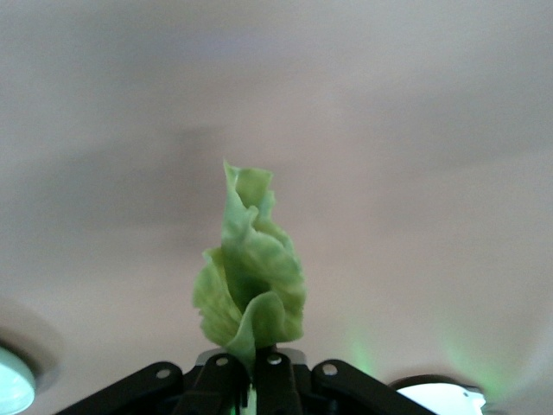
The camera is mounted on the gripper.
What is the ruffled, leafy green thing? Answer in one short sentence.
It is a piece of lettuce.
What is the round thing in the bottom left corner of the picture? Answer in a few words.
A ceiling light
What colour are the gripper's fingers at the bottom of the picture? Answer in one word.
Black
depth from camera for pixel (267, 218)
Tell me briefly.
About 14 cm from the camera.
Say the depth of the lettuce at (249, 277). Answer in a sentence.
The depth is 13 cm.
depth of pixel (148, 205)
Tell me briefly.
Close to 27 cm.
